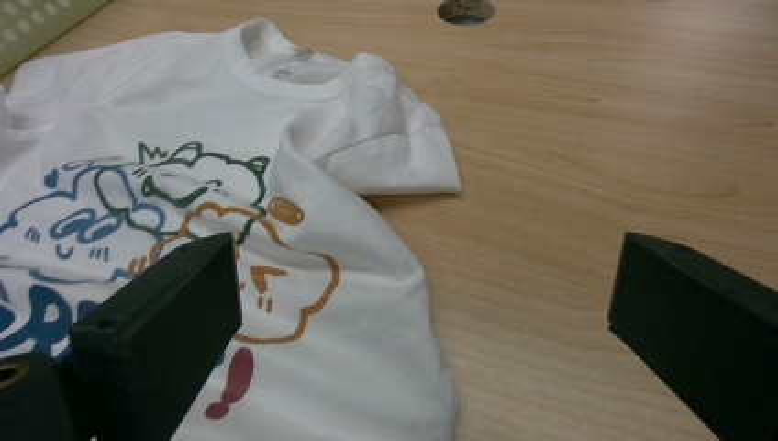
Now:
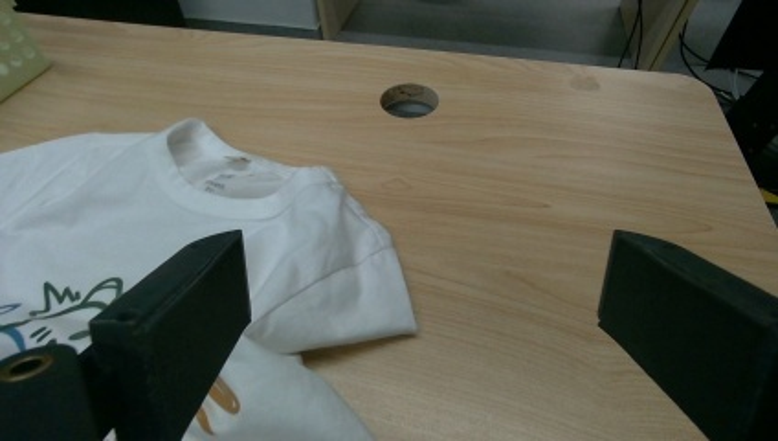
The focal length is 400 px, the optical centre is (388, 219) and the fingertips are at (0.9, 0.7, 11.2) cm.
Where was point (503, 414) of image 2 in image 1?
[536, 259]
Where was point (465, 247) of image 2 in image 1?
[511, 130]
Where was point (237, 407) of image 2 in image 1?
[302, 217]
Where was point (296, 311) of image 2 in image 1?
[354, 157]
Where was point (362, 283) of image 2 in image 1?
[413, 149]
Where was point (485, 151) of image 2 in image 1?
[538, 54]
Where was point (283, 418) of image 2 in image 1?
[340, 227]
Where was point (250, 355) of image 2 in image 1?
[313, 175]
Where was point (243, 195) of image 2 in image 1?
[306, 81]
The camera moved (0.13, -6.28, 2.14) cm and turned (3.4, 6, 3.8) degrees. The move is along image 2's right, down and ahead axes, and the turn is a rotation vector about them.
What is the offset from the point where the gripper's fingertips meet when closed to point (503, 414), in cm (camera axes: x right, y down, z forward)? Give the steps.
Same point in image 1: (536, 259)
Lens distortion: small
With the camera's turn undone = (536, 259) rotated by (-3.4, -6, -3.8) degrees = (494, 273)
Disparity in y = 273 - 414 = -141 px
Pixels from centre = 273 - 219 = 54 px
Depth = (focal length * move down - pixels from centre * move ahead) / disparity = (400 * (-6.28) - 54 * 2.14) / (-141) = (-2512 - 115.56) / (-141) = -2627.56 / (-141) = 18.6 cm
Right of the camera = (x - centre x) * depth / focal length = (503 - 388) * 18.6 / 400 = 5.3 cm
Down from the camera = (y - centre y) * depth / focal length = (414 - 219) * 18.6 / 400 = 9.1 cm
From the fingertips = (right, down, depth) - fingertips = (5.3, 9.1, 18.6) - (0.9, 0.7, 11.2) = (4.4, 8.4, 7.4) cm
If I closed now, would that point be between the fingertips? no
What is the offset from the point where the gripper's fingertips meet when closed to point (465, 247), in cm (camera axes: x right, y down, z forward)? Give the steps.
Same point in image 1: (511, 130)
Lens distortion: small
With the camera's turn undone = (511, 130) rotated by (-3.4, -6, -3.8) degrees = (460, 150)
Disparity in y = 150 - 247 = -97 px
Pixels from centre = 150 - 219 = -69 px
Depth = (focal length * move down - pixels from centre * move ahead) / disparity = (400 * (-6.28) - (-69) * 2.14) / (-97) = (-2512 - (-147.66)) / (-97) = -2364.34 / (-97) = 24.4 cm
Right of the camera = (x - centre x) * depth / focal length = (465 - 388) * 24.4 / 400 = 4.7 cm
Down from the camera = (y - centre y) * depth / focal length = (247 - 219) * 24.4 / 400 = 1.7 cm
From the fingertips = (right, down, depth) - fingertips = (4.7, 1.7, 24.4) - (0.9, 0.7, 11.2) = (3.8, 1.0, 13.2) cm
If I closed now, would that point be between the fingertips? no
